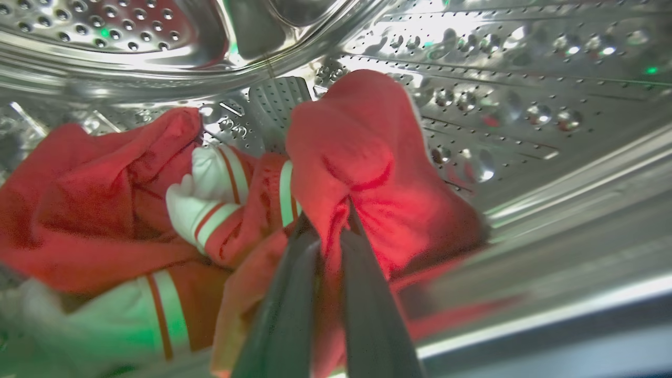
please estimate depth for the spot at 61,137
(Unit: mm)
171 millimeters.

